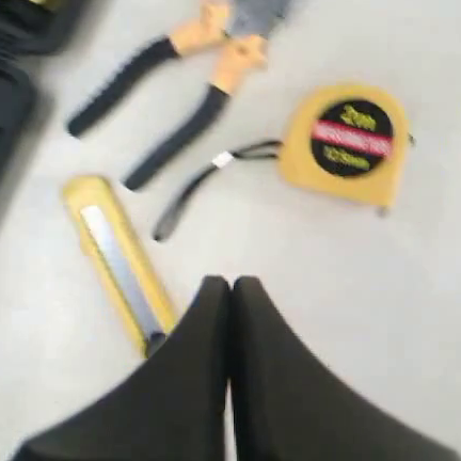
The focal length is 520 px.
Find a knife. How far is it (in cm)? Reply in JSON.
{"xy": [118, 258], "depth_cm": 26.6}
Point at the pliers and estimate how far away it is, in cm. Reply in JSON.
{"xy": [237, 60], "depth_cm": 25.7}
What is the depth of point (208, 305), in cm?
9.9
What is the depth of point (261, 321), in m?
0.093
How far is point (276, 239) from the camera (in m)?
0.274
